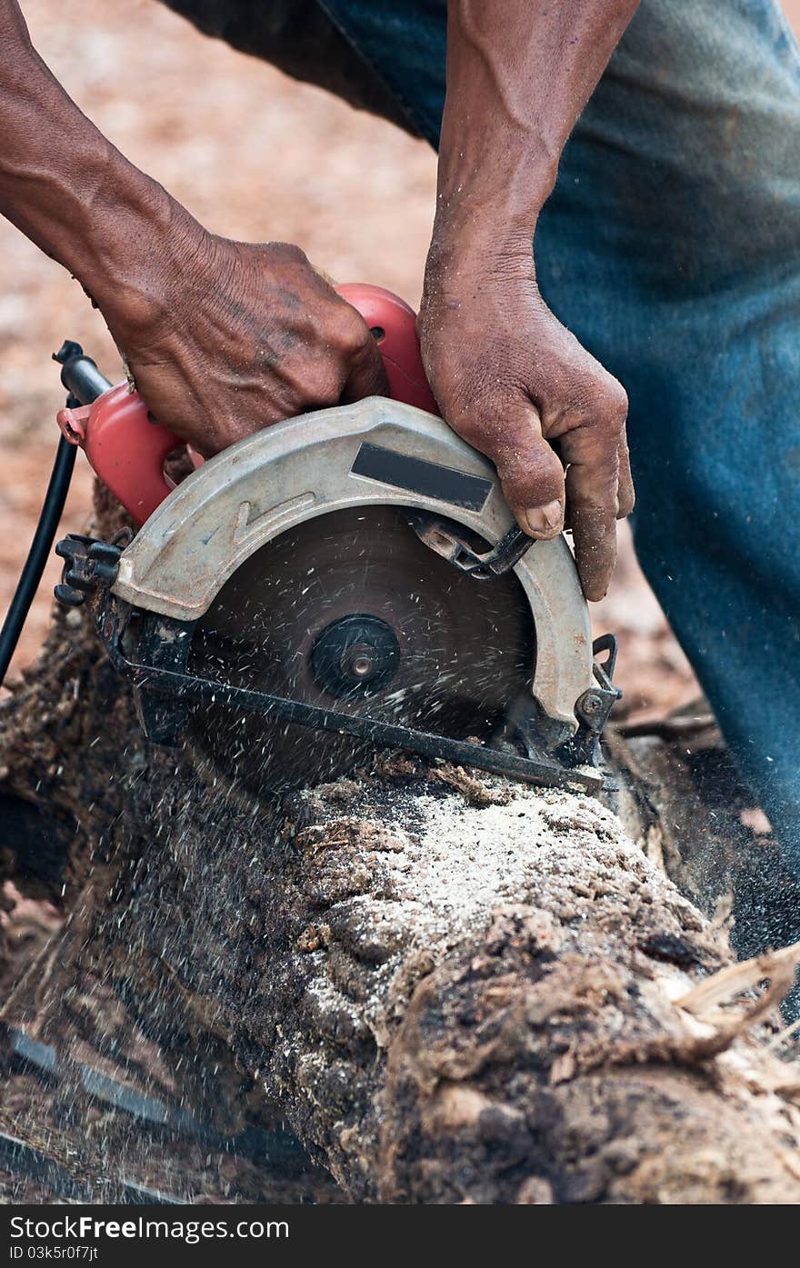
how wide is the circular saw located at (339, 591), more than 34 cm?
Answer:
No
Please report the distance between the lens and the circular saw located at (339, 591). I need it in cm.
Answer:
95.5 cm
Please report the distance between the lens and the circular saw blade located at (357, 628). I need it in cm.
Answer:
96.0 cm
